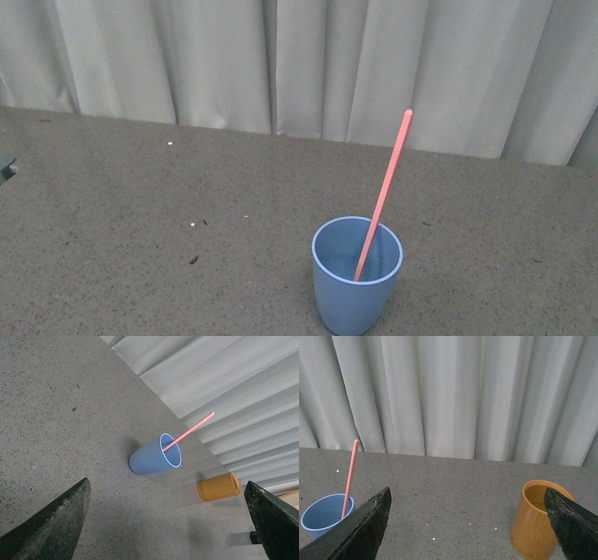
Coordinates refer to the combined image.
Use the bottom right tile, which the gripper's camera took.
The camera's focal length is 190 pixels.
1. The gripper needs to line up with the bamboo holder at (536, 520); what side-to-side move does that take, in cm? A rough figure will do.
Right by 13 centimeters
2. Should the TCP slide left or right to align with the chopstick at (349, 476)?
Left
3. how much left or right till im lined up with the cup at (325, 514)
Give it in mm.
Left by 241 millimeters
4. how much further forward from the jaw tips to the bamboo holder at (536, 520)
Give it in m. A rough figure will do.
0.12 meters
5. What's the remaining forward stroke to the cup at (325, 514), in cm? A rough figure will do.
16 centimeters
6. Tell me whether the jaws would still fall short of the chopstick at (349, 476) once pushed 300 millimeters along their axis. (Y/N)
N
